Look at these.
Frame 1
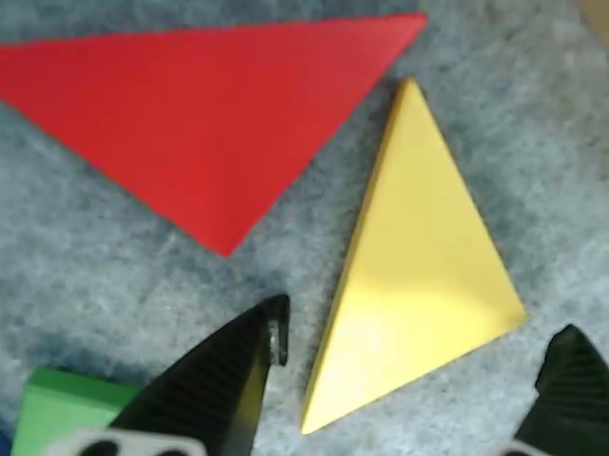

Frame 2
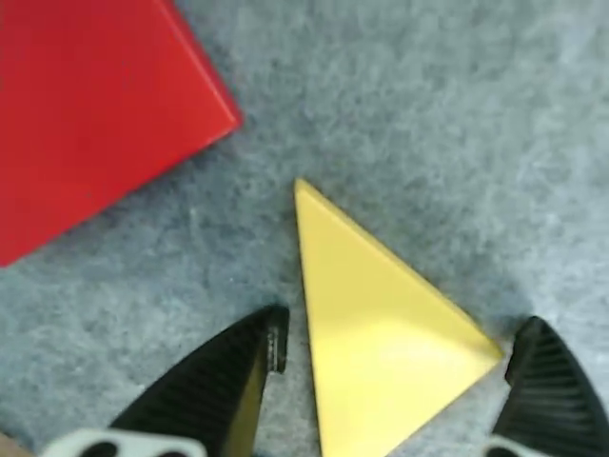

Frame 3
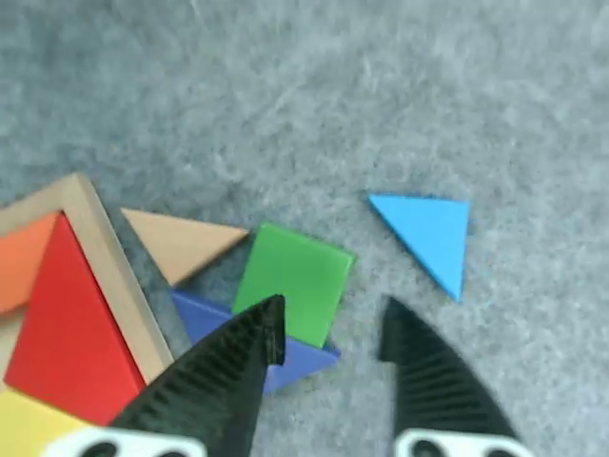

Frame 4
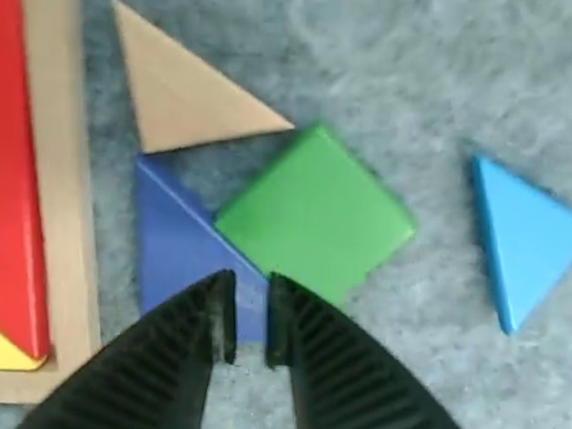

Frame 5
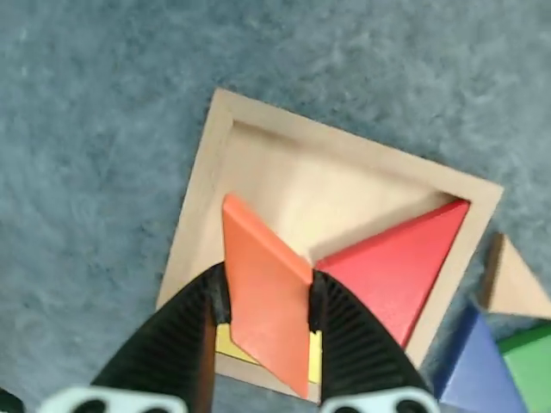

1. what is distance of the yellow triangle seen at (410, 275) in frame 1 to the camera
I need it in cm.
10.8 cm
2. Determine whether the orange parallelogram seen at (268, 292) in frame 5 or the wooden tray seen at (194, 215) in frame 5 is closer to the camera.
the orange parallelogram
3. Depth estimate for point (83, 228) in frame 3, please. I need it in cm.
15.7 cm
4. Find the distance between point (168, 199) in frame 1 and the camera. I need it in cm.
9.8 cm
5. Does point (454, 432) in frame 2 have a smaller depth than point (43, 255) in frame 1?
no
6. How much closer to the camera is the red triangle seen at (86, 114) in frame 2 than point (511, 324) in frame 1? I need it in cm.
2.6 cm
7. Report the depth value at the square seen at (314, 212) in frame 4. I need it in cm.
13.5 cm
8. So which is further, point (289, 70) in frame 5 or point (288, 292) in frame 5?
point (289, 70) in frame 5
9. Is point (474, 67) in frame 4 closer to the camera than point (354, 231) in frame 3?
yes
